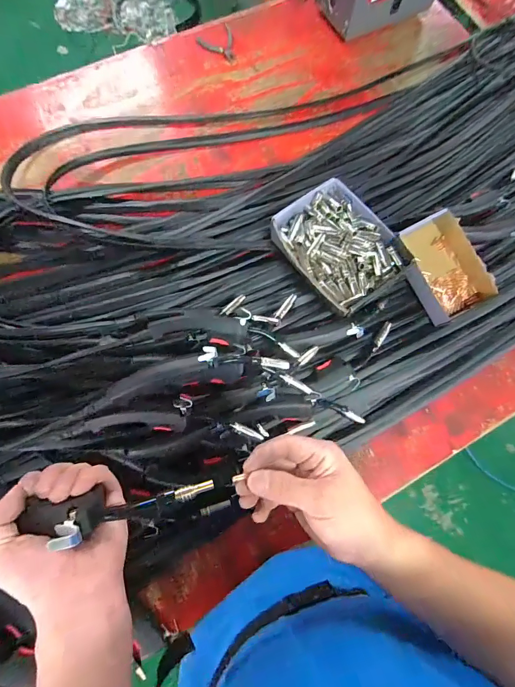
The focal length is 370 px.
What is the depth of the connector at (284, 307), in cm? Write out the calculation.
Opposite edges: (296, 293), (275, 318)
True size across the view ≈ 6.0 cm
Size in the image = √((296 − 275)² + (318 − 293)²) = 33 px
Depth = focal length × true size ÷ size in the image = 370 × 6.0 ÷ 33 = 67.3 cm
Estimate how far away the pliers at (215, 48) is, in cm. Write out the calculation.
Opposite edges: (195, 41), (233, 41)
True size across the view ≈ 10.0 cm
Size in the image = 233 − 195 = 38 px
Depth = focal length × true size ÷ size in the image = 370 × 10.0 ÷ 38 = 97.4 cm
